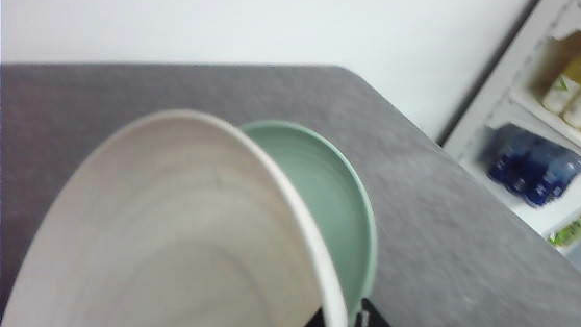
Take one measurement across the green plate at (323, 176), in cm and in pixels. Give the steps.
Physical size ~ 14.7 cm
Edges: (282, 121), (372, 282)
Size in the image = sqrt((372 - 282)**2 + (282 - 121)**2) = 184 px
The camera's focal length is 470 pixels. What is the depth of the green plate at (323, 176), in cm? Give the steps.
Depth = focal length * physical size / size in the image = 470 * 14.7 / 184 = 37.5 cm
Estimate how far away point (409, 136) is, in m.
0.886
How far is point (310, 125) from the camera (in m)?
0.759
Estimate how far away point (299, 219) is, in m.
0.116
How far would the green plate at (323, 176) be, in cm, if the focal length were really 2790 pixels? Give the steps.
Depth = focal length * physical size / size in the image = 2790 * 14.7 / 184 = 222.9 cm
